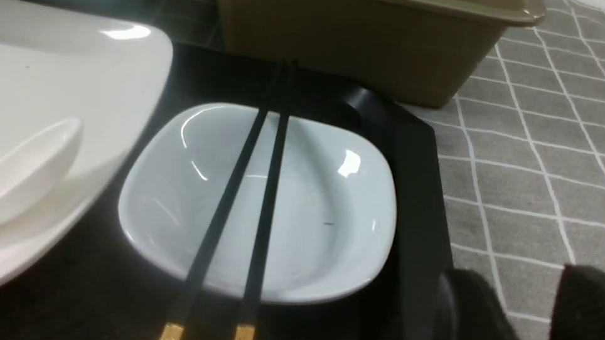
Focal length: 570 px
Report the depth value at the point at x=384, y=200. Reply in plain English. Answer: Roughly 30.0 cm from the viewpoint.
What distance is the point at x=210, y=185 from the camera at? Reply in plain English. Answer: 30.7 cm or so.
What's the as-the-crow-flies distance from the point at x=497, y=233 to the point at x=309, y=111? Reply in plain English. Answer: Estimated: 13.9 cm.
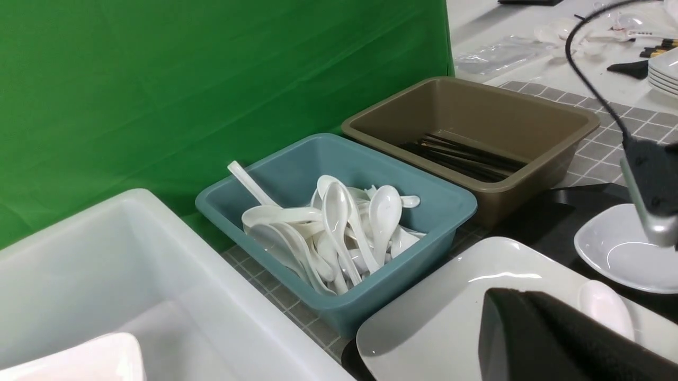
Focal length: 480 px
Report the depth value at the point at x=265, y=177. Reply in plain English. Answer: Roughly 69.0 cm from the viewpoint.
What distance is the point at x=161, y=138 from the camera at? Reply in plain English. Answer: 59.2 cm or so.
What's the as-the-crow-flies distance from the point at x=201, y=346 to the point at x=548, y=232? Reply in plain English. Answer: Estimated: 42.6 cm.
